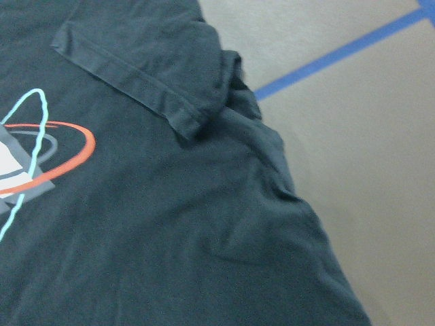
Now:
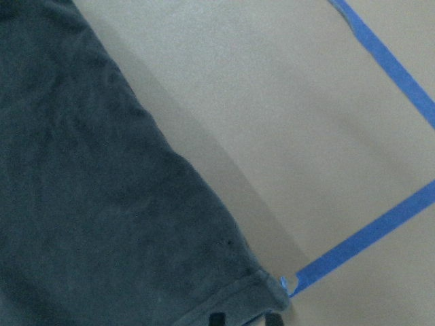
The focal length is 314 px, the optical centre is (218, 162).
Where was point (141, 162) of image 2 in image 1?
out of view
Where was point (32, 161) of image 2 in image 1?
out of view
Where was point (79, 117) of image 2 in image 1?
out of view
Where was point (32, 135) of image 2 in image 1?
out of view
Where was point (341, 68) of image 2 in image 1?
out of view
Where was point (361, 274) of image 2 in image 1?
out of view
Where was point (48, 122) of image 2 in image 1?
out of view
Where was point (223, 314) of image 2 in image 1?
out of view
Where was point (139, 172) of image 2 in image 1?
out of view
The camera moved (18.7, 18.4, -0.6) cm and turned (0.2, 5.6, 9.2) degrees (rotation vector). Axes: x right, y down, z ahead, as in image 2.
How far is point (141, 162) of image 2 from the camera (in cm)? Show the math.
Same point in image 1: out of view, so can't triangulate
Depth ≈ 19.4 cm
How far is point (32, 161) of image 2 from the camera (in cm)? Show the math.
Same point in image 1: out of view, so can't triangulate
Depth ≈ 21.4 cm
